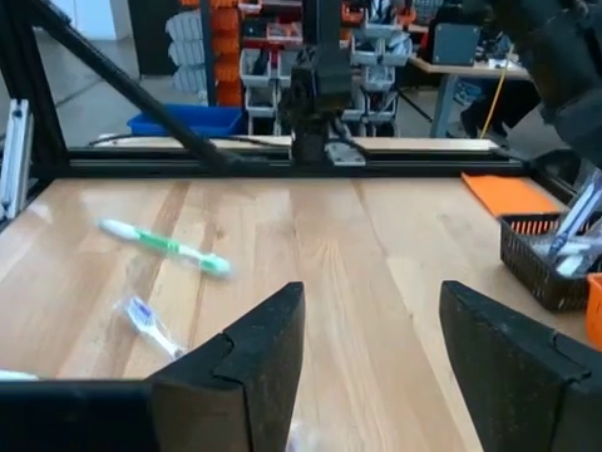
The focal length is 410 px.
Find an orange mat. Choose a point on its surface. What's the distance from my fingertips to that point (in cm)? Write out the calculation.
Where the fingertips would meet: pixel (371, 296), depth ≈ 10.9 cm
Orange mat: pixel (512, 195), depth ≈ 59.3 cm
Ahead = object depth - fingertip depth = 59.3 - 10.9 = 48.4 cm
Right of the fingertips ≈ 25.5 cm
Down from the fingertips ≈ -6.5 cm
Distance = √(ahead² + right² + down²) = √(48.4² + 25.5² + (-6.5)²) = 55.1 cm
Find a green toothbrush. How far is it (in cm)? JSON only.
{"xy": [167, 246], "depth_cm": 42.9}
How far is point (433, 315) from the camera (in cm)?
37.1
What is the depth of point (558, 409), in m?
0.059
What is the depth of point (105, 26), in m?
4.145
